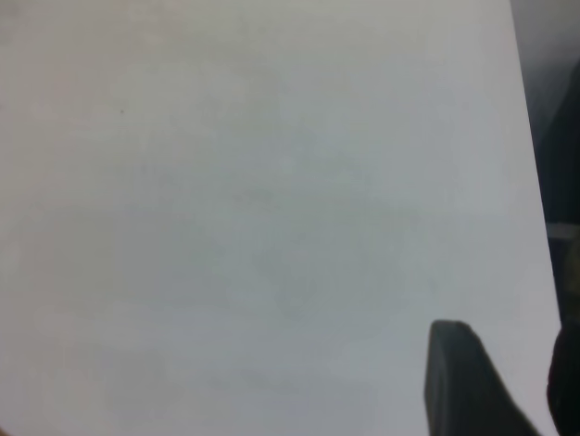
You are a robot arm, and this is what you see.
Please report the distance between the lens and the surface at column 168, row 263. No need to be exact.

46 centimetres

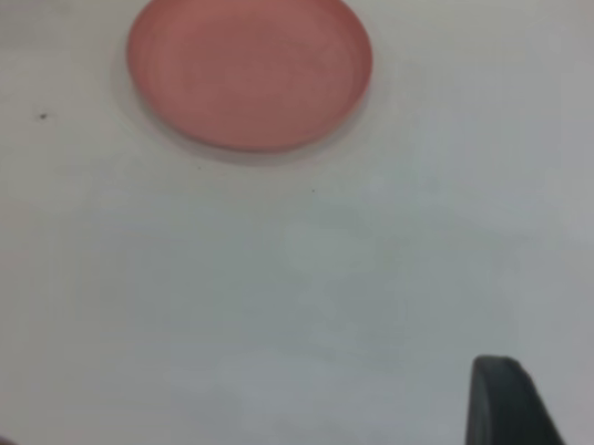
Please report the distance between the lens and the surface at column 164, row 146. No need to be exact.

54 centimetres

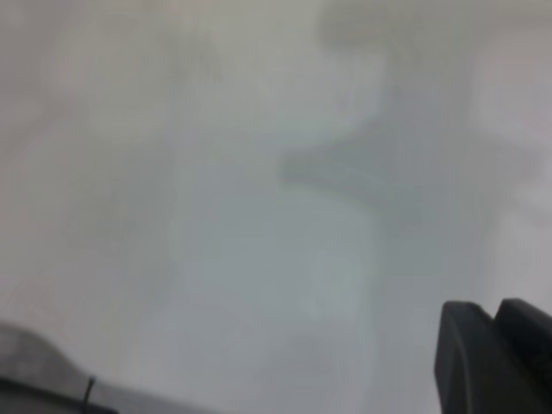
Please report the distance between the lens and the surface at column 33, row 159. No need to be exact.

33 centimetres

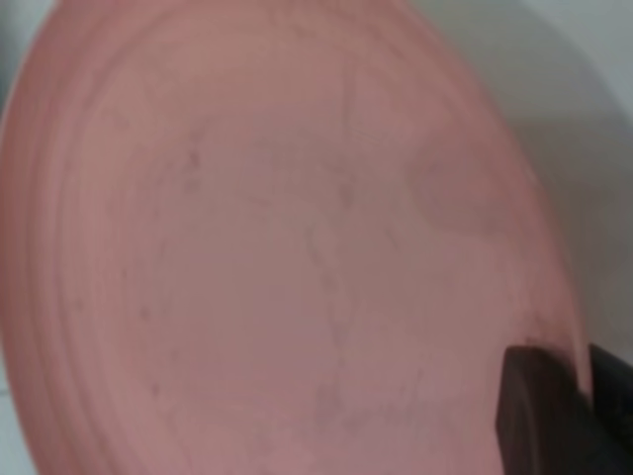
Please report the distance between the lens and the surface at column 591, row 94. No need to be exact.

13 centimetres

